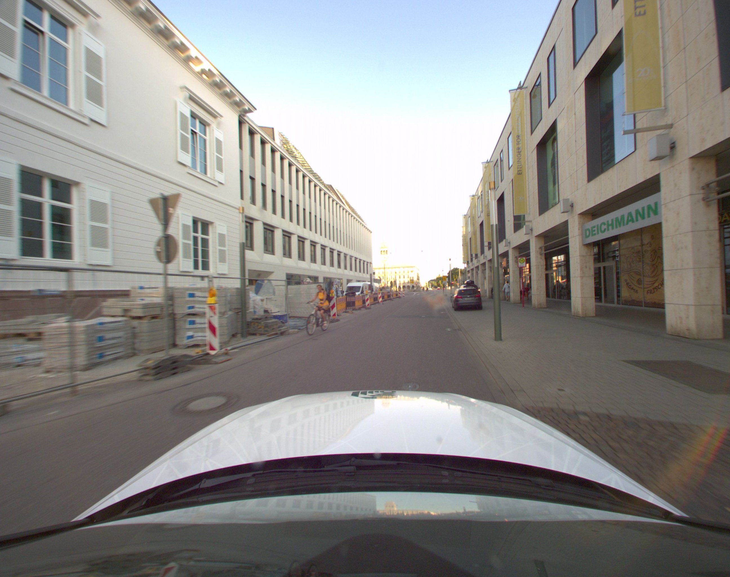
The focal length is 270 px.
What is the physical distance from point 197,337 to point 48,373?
277 centimetres

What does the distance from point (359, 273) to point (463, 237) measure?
61.1 ft

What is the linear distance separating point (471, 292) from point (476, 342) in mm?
10642

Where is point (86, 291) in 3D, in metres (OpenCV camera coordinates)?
(-9.54, 0.16, 9.20)

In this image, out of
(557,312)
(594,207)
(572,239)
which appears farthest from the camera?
(557,312)

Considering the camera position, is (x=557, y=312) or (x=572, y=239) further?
(x=557, y=312)

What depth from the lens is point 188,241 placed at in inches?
511

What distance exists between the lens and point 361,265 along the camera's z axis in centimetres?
4680

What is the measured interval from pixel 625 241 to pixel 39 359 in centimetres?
2157

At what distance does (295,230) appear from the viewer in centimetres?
2431

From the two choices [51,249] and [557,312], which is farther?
[557,312]

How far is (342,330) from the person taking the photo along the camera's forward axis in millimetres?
9907

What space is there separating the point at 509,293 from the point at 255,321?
850 inches

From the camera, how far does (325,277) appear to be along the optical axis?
1212 inches

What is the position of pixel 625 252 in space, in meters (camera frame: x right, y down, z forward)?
(12.63, -1.69, 13.50)

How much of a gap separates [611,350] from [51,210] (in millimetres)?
15877

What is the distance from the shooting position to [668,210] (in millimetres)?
7009

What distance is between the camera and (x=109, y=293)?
388 inches

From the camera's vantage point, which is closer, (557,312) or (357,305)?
(557,312)

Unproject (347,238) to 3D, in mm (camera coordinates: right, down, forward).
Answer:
(-3265, -6933, 39587)

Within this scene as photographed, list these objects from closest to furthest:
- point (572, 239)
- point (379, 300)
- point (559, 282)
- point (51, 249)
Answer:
1. point (51, 249)
2. point (572, 239)
3. point (559, 282)
4. point (379, 300)

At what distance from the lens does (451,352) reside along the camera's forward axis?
6.65 meters

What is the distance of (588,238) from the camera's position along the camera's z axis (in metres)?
10.9
